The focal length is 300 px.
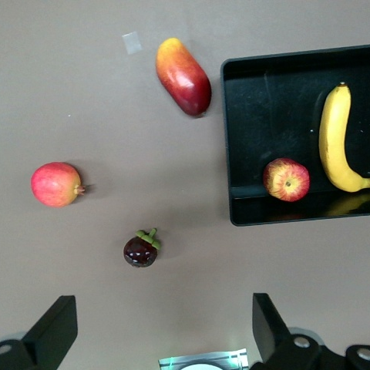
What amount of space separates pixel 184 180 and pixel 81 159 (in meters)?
0.19

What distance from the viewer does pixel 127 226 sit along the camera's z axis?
0.57 metres

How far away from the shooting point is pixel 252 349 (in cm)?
64.9

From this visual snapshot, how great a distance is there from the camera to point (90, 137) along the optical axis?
527mm

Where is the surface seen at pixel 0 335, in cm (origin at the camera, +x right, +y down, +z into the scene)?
(-41.2, 33.7, 65.9)

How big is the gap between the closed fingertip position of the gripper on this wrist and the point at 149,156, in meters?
0.39

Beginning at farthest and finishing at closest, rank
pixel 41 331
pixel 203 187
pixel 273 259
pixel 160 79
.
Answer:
1. pixel 273 259
2. pixel 203 187
3. pixel 160 79
4. pixel 41 331

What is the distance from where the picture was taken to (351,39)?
47.5 cm

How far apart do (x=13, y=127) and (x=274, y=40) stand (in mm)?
468

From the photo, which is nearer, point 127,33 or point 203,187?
point 127,33

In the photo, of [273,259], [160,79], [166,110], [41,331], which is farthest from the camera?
[273,259]

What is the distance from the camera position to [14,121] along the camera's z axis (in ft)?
1.72

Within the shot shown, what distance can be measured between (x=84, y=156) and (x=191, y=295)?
0.35m

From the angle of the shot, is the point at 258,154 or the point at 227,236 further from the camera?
the point at 227,236

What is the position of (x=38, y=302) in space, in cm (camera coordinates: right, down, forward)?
(-31.3, 24.9, 63.0)

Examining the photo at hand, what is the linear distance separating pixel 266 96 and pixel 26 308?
0.65 meters

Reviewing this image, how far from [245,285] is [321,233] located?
0.594ft

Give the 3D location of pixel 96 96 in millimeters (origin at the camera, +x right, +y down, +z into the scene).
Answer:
(-151, -150, 507)

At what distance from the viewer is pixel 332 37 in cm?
47.5

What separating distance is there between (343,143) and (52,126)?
1.624 ft

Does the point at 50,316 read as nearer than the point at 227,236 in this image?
Yes

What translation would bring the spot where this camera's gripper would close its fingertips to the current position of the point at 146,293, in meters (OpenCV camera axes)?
(-0.069, 0.162, 0.452)

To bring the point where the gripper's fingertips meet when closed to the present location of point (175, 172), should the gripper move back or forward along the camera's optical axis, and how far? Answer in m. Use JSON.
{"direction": "forward", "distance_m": 0.377}

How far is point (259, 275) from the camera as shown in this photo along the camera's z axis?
0.60 m

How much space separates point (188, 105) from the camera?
46.0 cm

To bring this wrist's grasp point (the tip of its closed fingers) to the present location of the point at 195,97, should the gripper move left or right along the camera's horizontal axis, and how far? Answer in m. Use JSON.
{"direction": "right", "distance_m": 0.026}

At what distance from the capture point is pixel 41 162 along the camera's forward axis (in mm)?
542
